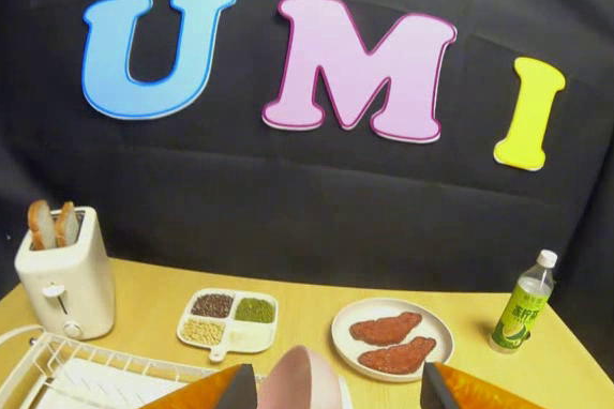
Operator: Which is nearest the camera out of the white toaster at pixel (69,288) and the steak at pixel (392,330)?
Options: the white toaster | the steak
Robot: the white toaster
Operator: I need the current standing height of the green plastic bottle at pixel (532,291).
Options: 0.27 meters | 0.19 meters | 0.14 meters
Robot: 0.19 meters
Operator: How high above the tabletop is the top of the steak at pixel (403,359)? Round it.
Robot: 0.02 meters
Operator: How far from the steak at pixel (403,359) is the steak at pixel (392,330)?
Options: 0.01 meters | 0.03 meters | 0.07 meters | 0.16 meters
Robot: 0.07 meters
